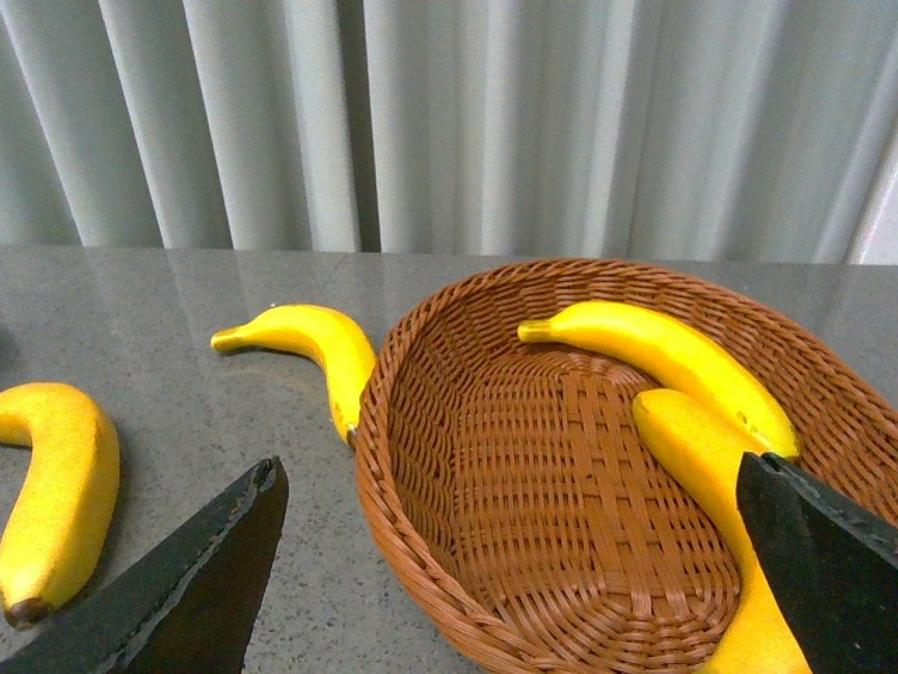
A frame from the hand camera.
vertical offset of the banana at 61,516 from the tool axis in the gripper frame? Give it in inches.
5.1 inches down
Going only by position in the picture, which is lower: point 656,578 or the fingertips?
point 656,578
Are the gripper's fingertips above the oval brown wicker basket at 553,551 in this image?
yes
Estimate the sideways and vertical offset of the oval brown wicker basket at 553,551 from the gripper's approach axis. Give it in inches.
1.6 inches right and 5.8 inches down
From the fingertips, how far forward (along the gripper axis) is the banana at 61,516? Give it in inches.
4.2 inches
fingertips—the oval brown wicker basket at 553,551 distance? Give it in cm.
18.5 centimetres
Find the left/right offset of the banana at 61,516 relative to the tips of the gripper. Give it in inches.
7.5 inches left
